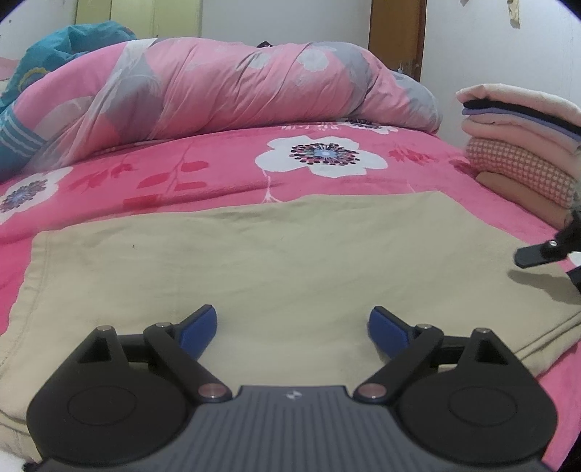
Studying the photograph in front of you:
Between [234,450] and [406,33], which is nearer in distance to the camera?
[234,450]

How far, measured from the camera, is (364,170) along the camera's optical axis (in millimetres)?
423

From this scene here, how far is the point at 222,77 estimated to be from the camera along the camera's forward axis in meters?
0.491

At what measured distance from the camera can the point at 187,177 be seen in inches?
14.67

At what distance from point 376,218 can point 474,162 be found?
0.436 metres

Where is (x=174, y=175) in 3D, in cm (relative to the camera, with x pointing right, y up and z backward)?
(-17.9, 11.1, -37.8)

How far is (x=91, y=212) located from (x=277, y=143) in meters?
0.366

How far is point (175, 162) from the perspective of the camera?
16.53 inches

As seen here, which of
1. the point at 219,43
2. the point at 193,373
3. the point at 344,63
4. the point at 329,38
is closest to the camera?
the point at 193,373

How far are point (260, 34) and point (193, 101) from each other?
82.41 inches

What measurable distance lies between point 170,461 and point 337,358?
0.095 metres

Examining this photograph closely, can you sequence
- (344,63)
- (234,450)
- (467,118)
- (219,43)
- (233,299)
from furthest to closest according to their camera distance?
(344,63) → (219,43) → (467,118) → (233,299) → (234,450)

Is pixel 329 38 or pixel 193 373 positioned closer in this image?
pixel 193 373

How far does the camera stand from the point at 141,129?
0.487 meters

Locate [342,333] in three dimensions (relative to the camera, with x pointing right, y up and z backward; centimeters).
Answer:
(2.6, -4.4, -13.4)

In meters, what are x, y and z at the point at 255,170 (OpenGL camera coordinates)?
(-0.055, 0.117, -0.396)

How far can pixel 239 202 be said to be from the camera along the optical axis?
0.305 meters

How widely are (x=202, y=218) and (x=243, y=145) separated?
1.093ft

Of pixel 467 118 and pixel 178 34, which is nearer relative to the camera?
pixel 467 118

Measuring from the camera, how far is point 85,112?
40.4 centimetres

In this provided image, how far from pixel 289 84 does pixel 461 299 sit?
24.22 inches

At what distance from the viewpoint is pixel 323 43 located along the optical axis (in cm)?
66.0

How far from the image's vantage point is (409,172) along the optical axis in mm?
449
